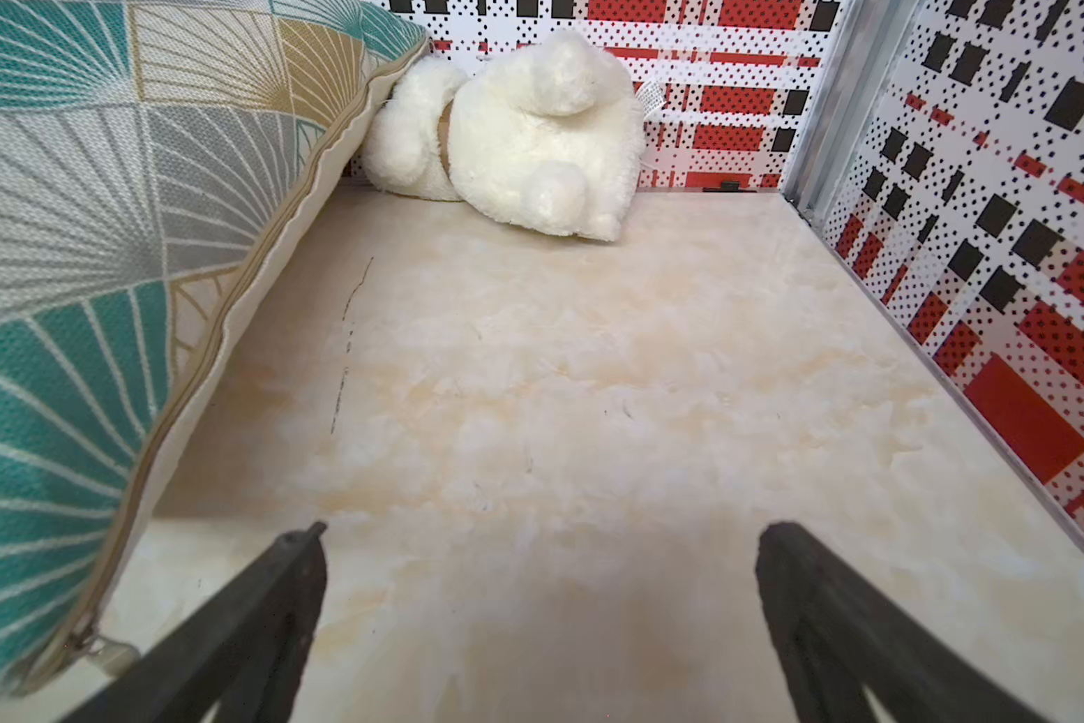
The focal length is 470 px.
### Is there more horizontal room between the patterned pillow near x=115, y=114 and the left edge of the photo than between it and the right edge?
no

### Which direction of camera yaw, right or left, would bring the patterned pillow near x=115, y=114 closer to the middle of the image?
left

